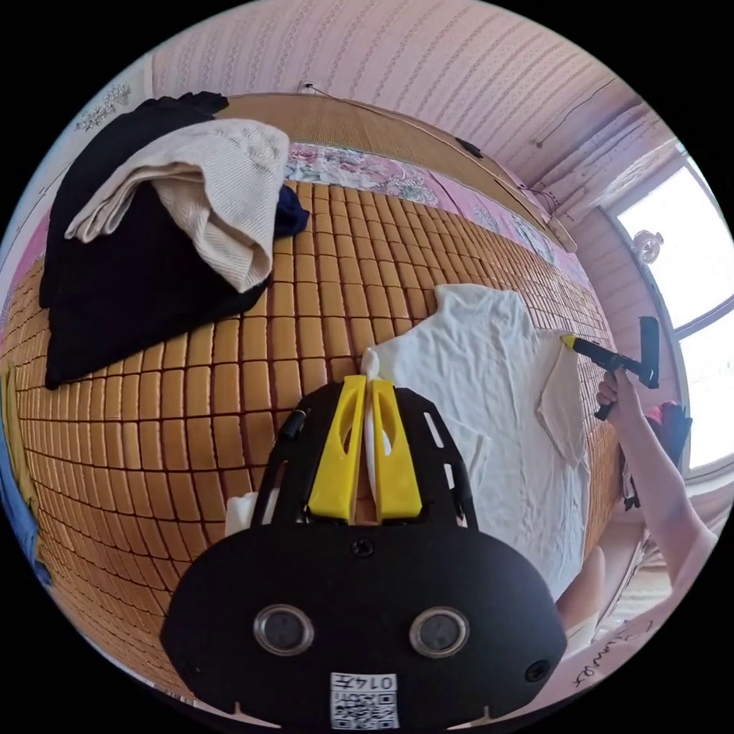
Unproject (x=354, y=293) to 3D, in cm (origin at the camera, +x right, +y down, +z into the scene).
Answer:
(-1.3, -7.4, 21.7)

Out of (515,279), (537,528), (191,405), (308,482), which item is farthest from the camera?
(515,279)

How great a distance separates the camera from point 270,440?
149 millimetres

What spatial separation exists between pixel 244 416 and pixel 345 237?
0.223m

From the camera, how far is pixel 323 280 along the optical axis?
0.689 feet

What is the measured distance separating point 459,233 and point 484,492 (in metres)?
0.393

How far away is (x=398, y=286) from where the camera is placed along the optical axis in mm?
239

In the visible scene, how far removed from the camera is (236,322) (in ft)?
0.545

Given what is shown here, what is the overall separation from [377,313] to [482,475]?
0.208m

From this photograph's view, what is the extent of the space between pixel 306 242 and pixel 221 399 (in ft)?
0.607

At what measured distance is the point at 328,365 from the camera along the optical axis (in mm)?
184

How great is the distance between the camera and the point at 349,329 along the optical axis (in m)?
0.202

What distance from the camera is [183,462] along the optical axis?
0.396 feet

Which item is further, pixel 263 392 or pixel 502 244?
pixel 502 244

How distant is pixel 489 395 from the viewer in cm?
23.7

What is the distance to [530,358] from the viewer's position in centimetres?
28.9

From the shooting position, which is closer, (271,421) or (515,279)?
(271,421)

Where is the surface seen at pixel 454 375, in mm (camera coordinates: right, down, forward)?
(93, 9, 225)

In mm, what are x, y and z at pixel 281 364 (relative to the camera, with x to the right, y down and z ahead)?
(-69, -2, 170)

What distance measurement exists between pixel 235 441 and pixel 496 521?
28.1cm

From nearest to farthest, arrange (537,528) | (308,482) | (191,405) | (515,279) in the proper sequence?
(308,482)
(191,405)
(537,528)
(515,279)

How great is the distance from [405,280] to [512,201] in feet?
2.707
